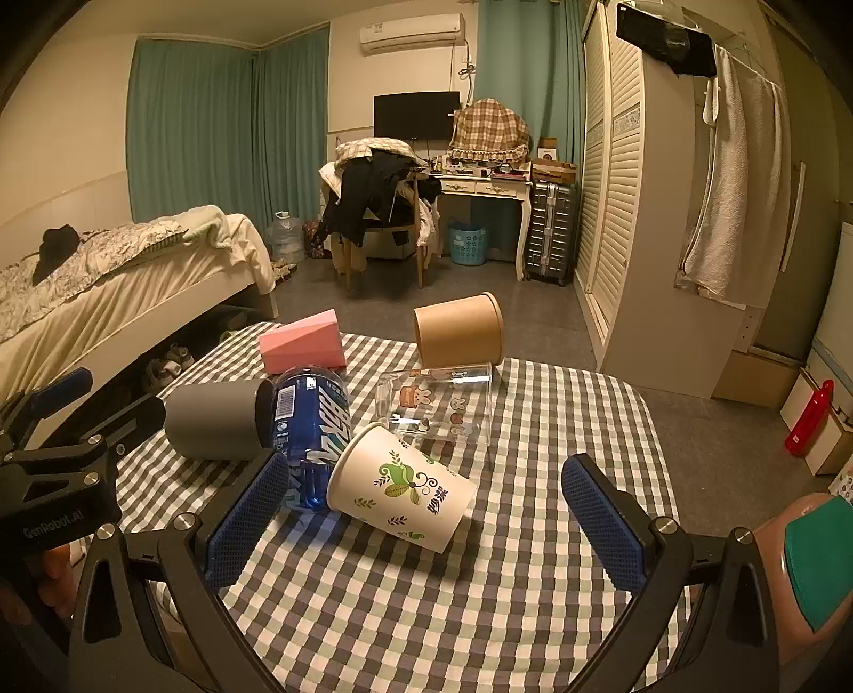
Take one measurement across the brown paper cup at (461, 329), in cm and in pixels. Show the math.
Physical size ≈ 9.2 cm
Endpoints: (415, 332), (503, 328)
Size in pixels = √((503 − 415)² + (332 − 328)²) = 88 px
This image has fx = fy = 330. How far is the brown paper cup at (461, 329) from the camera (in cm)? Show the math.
Distance from the camera = focal length × physical size ÷ size in pixels = 330 × 9.2 ÷ 88 = 34.5 cm
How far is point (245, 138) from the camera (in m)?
2.50
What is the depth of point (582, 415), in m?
0.32
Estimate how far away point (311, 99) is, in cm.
233.0
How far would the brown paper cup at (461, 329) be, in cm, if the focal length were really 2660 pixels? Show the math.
Distance from the camera = focal length × physical size ÷ size in pixels = 2660 × 9.2 ÷ 88 = 278.1 cm
